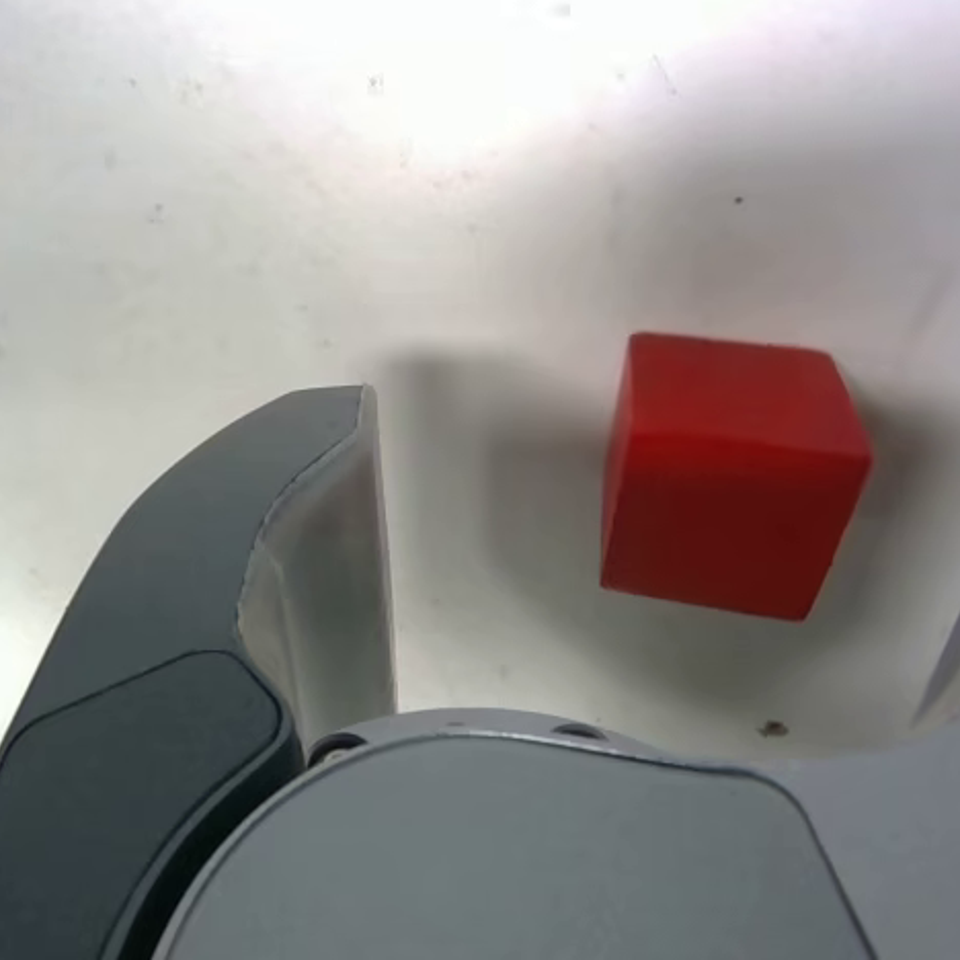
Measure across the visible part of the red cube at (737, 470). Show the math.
Real size ~ 5.4 cm
Opposite edges: (718, 609), (756, 345)
Size in the image = sqrt((756 - 718)**2 + (609 - 345)**2) = 267 px
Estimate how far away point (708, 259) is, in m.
0.160
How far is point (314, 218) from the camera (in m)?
0.177
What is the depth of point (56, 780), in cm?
6.6
